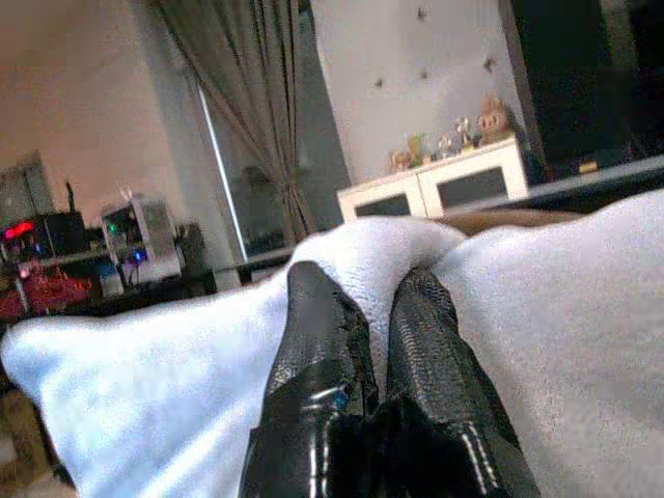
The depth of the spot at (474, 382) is 6.1 centimetres.
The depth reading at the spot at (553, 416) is 8.3 centimetres.
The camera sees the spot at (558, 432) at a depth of 8.2 centimetres.
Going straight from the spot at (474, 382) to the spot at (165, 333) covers 7.6 centimetres.
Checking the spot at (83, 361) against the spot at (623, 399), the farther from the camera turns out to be the spot at (83, 361).
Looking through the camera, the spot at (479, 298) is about 9.8 centimetres away.
